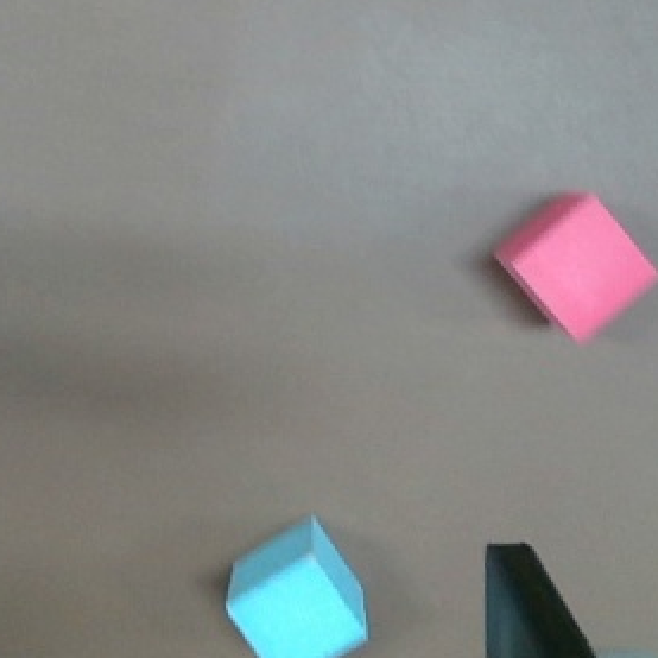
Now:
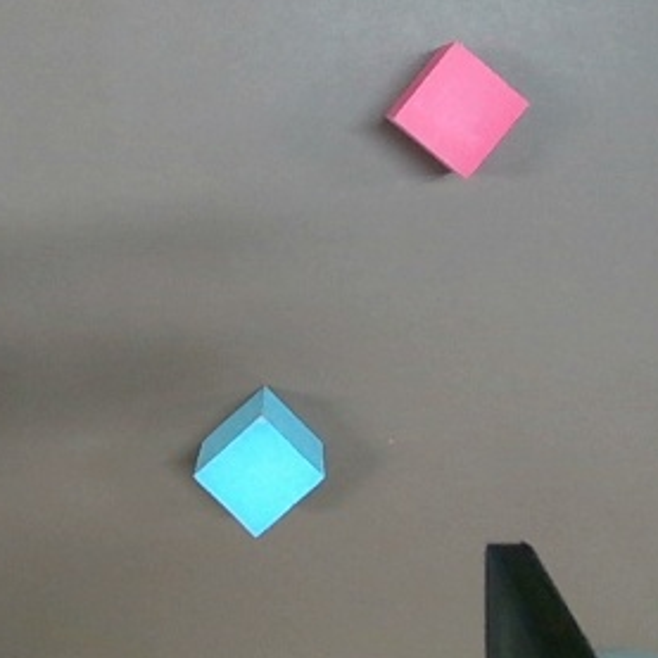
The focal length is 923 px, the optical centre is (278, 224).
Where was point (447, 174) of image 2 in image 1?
[552, 328]
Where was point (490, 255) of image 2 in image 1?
[578, 420]
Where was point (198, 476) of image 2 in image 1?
[229, 605]
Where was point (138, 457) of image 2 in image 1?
[162, 568]
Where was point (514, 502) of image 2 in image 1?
out of view
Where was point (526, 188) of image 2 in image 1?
[628, 356]
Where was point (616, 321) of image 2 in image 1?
out of view
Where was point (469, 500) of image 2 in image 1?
out of view
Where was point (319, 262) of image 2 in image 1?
[395, 395]
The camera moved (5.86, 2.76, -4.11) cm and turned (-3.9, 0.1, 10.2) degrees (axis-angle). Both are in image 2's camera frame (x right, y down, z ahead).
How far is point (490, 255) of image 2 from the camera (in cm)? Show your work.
In image 1: (578, 420)
Lens distortion: small
With the camera's turn undone = (578, 420) rotated by (3.9, -0.1, -10.2) degrees = (597, 300)
Disparity in x = 597 - 490 = 107 px
Pixels from centre = 597 - 278 = 319 px
Depth = (focal length * move right - pixels from centre * move ahead) / disparity = (923 * 5.86 - 319 * (-4.11)) / 107 = (5408.78 - (-1311.09)) / 107 = 6719.87 / 107 = 62.8 cm
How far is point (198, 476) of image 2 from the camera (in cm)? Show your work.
In image 1: (229, 605)
Lens distortion: small
With the camera's turn undone = (229, 605) rotated by (3.9, -0.1, -10.2) degrees = (290, 536)
Disparity in x = 290 - 198 = 92 px
Pixels from centre = 290 - 278 = 12 px
Depth = (focal length * move right - pixels from centre * move ahead) / disparity = (923 * 5.86 - 12 * (-4.11)) / 92 = (5408.78 - (-49.32)) / 92 = 5458.1 / 92 = 59.3 cm
